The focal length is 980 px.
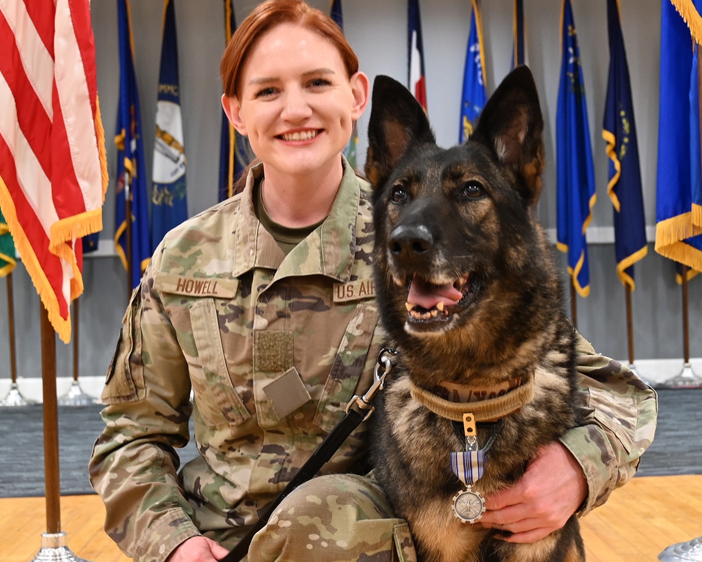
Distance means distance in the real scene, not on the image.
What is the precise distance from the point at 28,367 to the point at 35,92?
15.9 ft

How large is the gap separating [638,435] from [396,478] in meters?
0.51

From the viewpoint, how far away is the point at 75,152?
2.88 meters

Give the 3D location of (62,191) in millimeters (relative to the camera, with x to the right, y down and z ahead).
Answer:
(-853, -264, 2894)

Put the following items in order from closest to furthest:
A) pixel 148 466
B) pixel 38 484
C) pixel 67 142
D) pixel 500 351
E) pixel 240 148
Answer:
pixel 500 351 < pixel 148 466 < pixel 67 142 < pixel 38 484 < pixel 240 148

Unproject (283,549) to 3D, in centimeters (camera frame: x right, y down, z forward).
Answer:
(-10, 41, 150)

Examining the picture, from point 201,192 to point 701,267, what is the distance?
483 cm

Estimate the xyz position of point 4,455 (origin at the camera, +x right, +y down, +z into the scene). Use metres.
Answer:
(-1.77, 0.89, 5.01)

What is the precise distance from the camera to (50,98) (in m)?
2.91

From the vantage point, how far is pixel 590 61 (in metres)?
7.34

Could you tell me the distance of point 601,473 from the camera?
1.62 m

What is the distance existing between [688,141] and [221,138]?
3881 mm

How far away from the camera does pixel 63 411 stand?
644 cm

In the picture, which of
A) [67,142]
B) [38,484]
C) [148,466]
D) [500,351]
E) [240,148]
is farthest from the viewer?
[240,148]

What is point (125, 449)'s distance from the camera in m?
1.80

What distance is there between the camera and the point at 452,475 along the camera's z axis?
4.92 feet

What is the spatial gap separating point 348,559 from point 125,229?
5.76 metres

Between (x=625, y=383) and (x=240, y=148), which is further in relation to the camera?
(x=240, y=148)

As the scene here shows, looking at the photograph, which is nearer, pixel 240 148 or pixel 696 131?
pixel 696 131

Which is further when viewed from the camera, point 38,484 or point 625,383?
point 38,484

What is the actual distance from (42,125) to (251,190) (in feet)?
4.15

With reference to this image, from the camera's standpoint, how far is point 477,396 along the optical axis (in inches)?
59.7

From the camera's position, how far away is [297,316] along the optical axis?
70.2 inches
